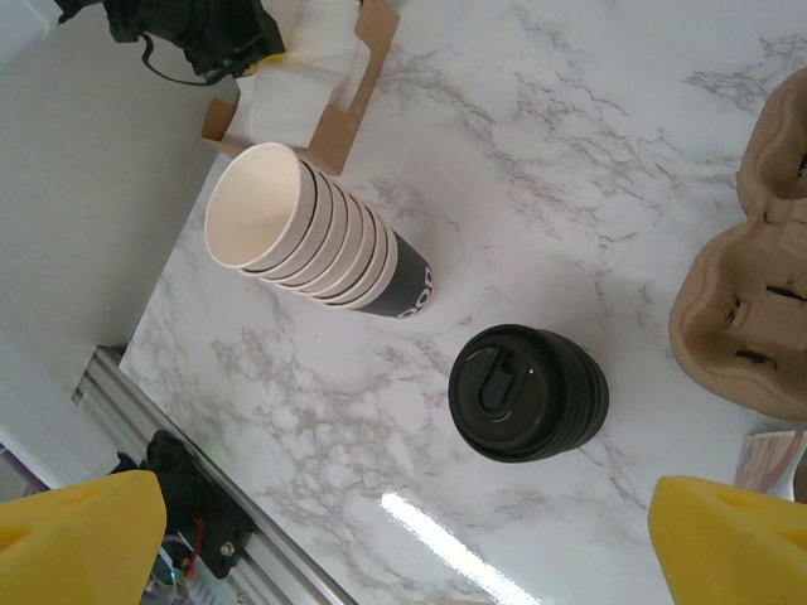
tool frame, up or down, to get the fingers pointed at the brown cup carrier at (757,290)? To aim directly at the brown cup carrier at (757,290), the end effector must shift, in its own frame, down.
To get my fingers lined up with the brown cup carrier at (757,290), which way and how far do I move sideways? Seen from the wrist camera, the brown cup carrier at (757,290) is offset from the fingertips by 8.9 in right.
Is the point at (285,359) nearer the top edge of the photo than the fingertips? Yes.
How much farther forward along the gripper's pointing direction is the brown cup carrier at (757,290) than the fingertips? The gripper's remaining advance to be level with the brown cup carrier at (757,290) is 9.0 in.
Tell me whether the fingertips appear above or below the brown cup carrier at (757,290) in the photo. In the photo, the fingertips are below the brown cup carrier at (757,290).
